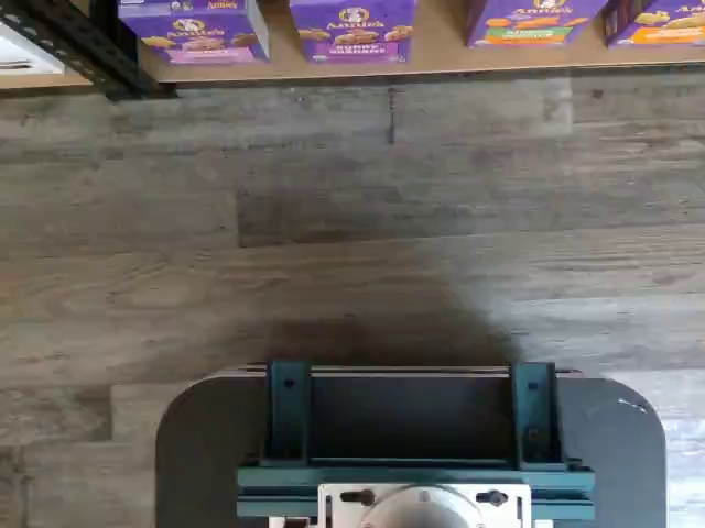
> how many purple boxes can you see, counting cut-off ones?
There are four purple boxes.
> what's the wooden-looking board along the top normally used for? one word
Storage
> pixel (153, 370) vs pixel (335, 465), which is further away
When pixel (153, 370) and pixel (335, 465) are compared by camera distance, the farther is pixel (153, 370).
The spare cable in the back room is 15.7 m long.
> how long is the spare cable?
15.7 m
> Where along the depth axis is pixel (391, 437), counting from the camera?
In this image, the depth of pixel (391, 437) is roughly 661 mm.
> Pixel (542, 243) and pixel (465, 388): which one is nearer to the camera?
Out of pixel (542, 243) and pixel (465, 388), closest to the camera is pixel (465, 388).
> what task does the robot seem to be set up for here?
Picking or stocking shelf items
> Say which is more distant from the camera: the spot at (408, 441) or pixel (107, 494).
Comparing pixel (107, 494) and the spot at (408, 441), the more distant object is pixel (107, 494).
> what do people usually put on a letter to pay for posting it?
A postage stamp
